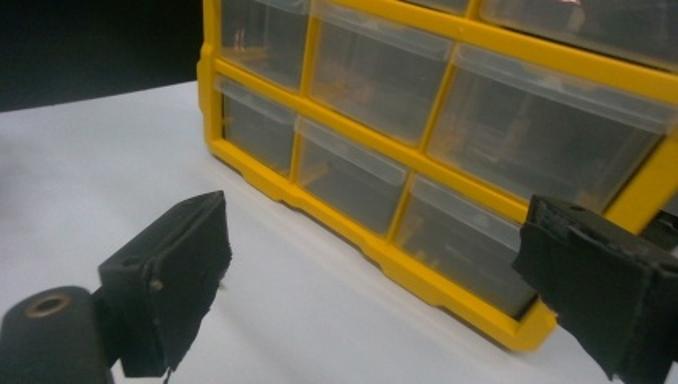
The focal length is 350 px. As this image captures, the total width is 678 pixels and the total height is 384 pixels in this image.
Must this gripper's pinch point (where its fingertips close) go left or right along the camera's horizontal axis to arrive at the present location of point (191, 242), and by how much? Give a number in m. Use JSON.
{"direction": "left", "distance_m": 0.041}

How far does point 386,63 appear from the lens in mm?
256

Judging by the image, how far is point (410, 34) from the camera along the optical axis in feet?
0.76

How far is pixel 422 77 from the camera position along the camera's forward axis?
24.2 cm

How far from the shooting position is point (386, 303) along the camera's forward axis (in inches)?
11.57

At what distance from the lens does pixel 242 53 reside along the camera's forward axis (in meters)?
0.34

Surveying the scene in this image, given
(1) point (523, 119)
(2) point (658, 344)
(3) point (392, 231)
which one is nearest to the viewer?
(2) point (658, 344)

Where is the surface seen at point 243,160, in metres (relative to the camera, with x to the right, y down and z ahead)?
(-0.106, -0.034, 0.391)

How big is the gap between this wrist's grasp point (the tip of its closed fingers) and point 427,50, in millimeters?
157

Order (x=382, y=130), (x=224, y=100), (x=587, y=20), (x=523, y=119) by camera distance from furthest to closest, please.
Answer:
(x=224, y=100)
(x=382, y=130)
(x=523, y=119)
(x=587, y=20)

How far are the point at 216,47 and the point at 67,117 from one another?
9.78 inches

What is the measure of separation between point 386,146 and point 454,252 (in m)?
0.10

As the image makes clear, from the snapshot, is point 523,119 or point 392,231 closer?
point 523,119

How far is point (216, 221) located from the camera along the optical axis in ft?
0.28

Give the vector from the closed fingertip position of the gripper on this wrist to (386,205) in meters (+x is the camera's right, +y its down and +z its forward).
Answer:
(0.033, 0.006, 0.190)

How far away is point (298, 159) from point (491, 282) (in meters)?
0.20

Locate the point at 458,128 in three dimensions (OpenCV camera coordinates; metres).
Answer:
(0.082, -0.043, 0.239)

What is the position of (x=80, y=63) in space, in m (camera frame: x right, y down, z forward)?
(-0.366, -0.182, 0.489)

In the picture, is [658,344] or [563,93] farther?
[563,93]

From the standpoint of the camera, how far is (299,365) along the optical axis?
0.783ft

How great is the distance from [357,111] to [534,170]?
139 millimetres

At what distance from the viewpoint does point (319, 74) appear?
0.972 feet

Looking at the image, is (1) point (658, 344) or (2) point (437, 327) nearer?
(1) point (658, 344)

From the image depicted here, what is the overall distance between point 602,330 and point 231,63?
365mm

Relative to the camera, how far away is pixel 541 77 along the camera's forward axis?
7.61 inches

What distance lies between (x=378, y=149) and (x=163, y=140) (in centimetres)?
30.3

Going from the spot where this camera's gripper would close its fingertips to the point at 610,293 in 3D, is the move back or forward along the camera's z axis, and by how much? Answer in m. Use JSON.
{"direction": "back", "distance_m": 0.045}
